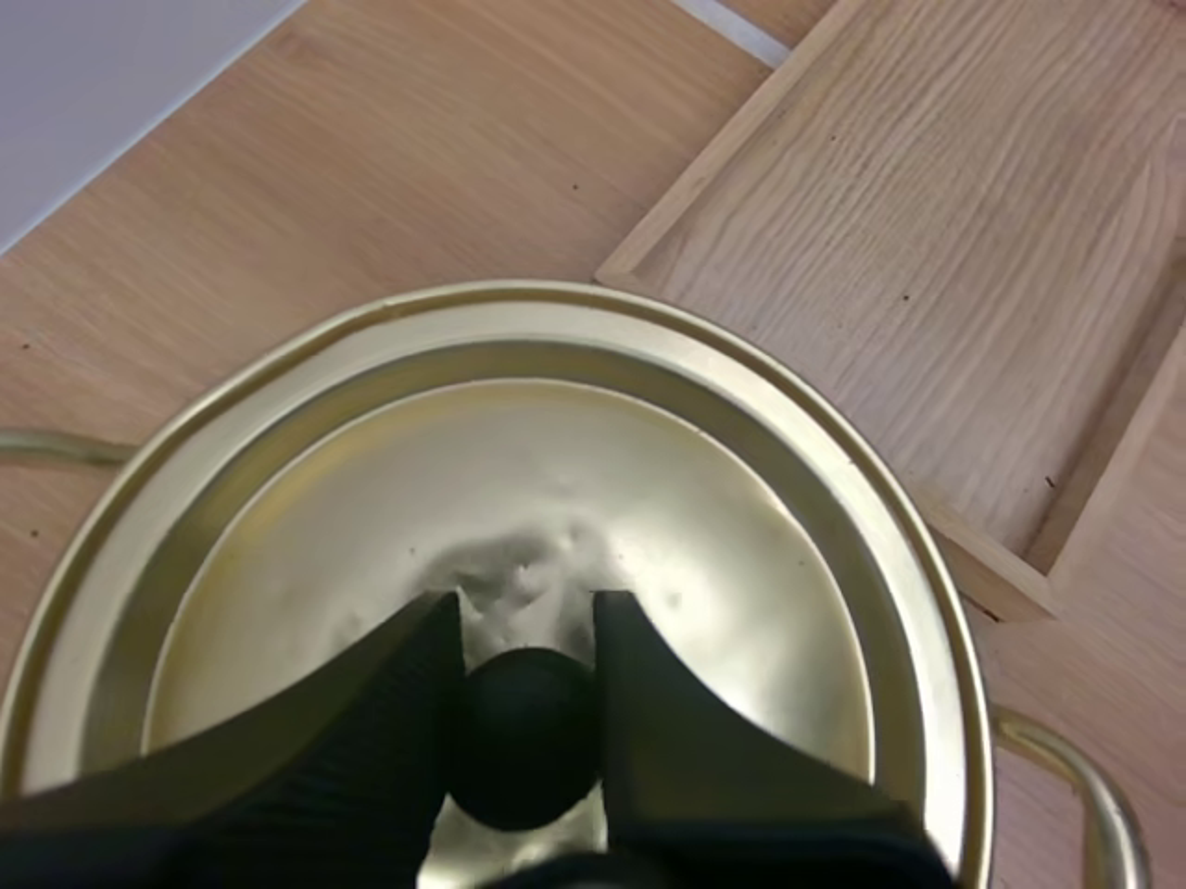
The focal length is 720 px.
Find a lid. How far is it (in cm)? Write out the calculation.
Position in the image: (516, 445)
Edge pixels: (90, 520), (956, 599)
Size in the image = sqrt((956 - 90)^2 + (599 - 520)^2) = 870 px
True size ≈ 15.7 cm
Depth = focal length * true size / size in the image = 720 * 15.7 / 870 = 13.0 cm
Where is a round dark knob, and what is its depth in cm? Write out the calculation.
Position in the image: (525, 726)
Edge pixels: (523, 649), (523, 828)
Size in the image = 828 - 649 = 179 px
True size ≈ 2.6 cm
Depth = focal length * true size / size in the image = 720 * 2.6 / 179 = 10.5 cm
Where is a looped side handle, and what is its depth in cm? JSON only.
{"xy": [23, 445], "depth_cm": 19.8}
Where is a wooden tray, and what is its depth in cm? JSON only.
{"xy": [936, 217], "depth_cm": 24.4}
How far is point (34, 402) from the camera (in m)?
0.20
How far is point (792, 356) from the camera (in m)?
0.22
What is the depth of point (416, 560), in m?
0.14
